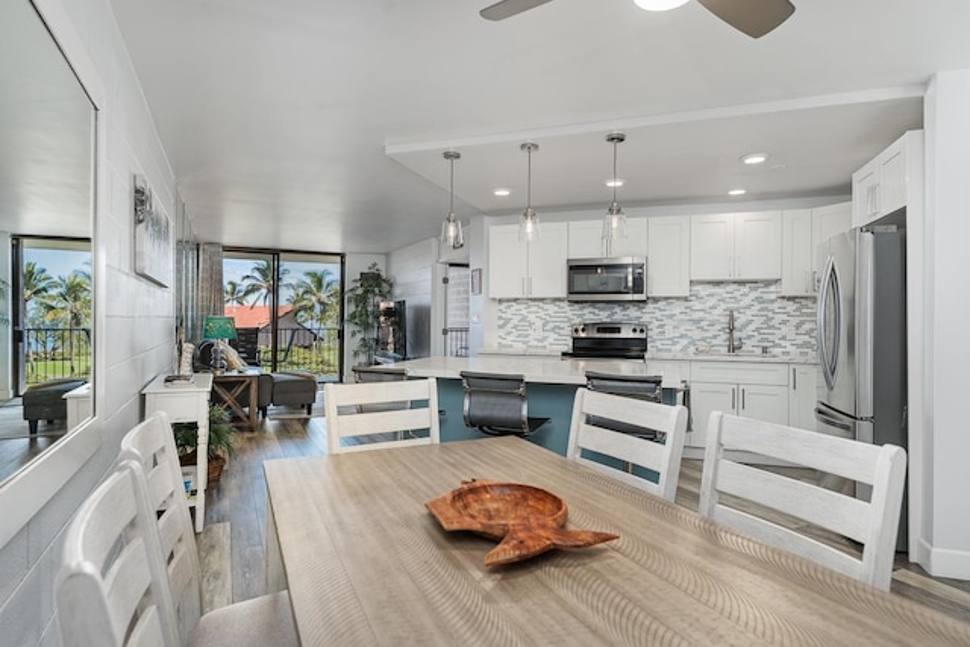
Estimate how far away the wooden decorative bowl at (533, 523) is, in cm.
111.2
